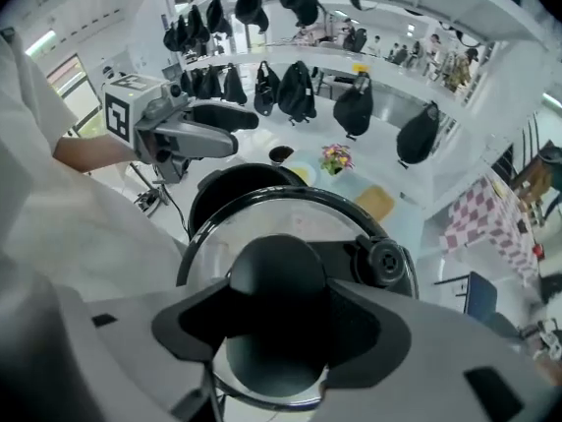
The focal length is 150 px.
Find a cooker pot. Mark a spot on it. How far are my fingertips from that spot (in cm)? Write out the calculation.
Where the fingertips would meet: at (273, 277), depth ≈ 10.7 cm
Cooker pot: at (226, 185), depth ≈ 32.8 cm
Forward = object depth - fingertip depth = 32.8 - 10.7 = 22.1 cm
Right of the fingertips ≈ -12.3 cm
Down from the fingertips ≈ -10.5 cm
Total distance = √(forward² + right² + down²) = √(22.1² + (-12.3)² + (-10.5)²) = 27.4 cm
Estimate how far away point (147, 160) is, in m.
0.151
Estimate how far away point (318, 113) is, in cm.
87.9
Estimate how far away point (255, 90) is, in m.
0.687
